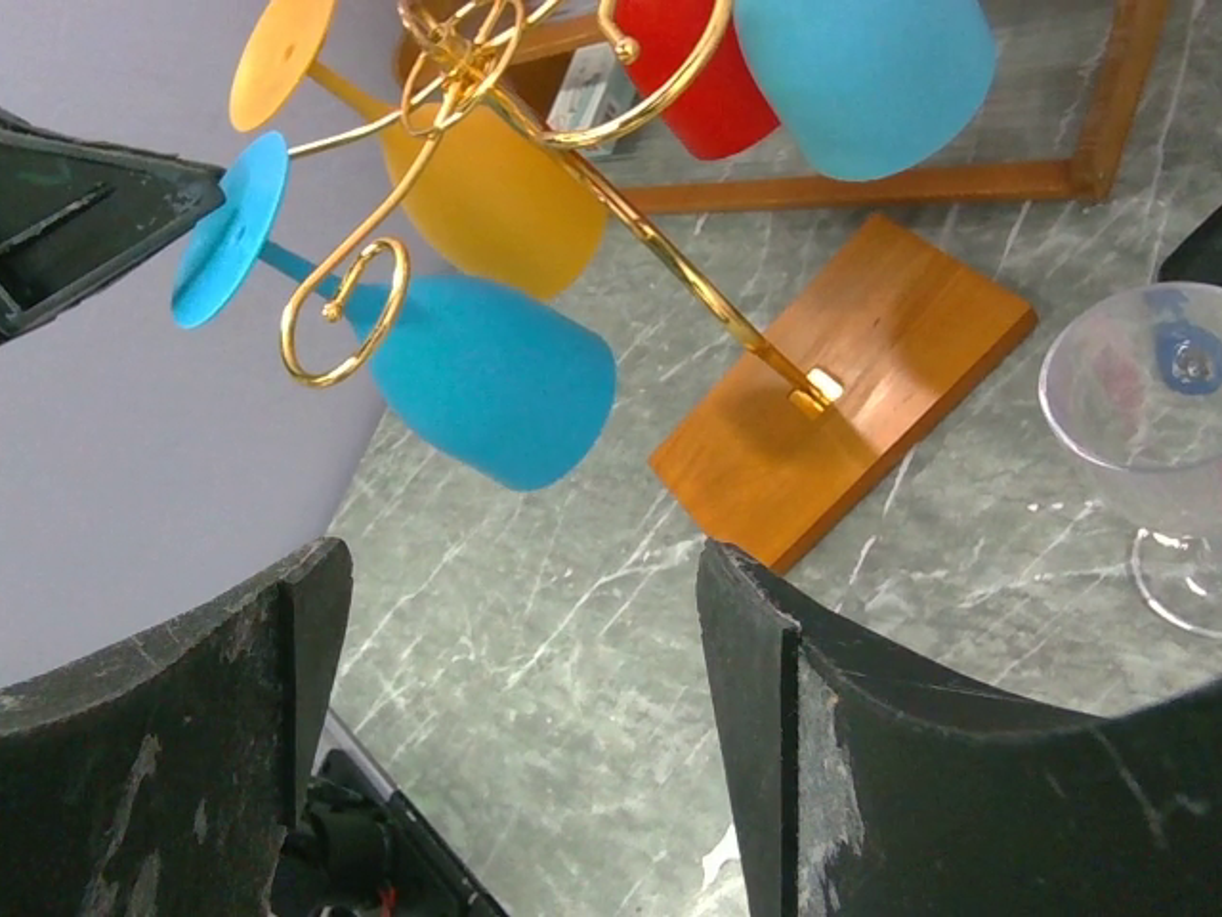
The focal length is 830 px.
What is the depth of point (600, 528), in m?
0.589
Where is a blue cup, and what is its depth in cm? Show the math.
Location: (875, 67)
Edge pixels: (762, 90), (988, 90)
Size in the image = 988 - 762 = 226 px
Real size ~ 8.2 cm
Depth = focal length * real size / size in the image = 830 * 8.2 / 226 = 30.1 cm
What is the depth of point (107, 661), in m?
0.090
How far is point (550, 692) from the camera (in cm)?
57.0
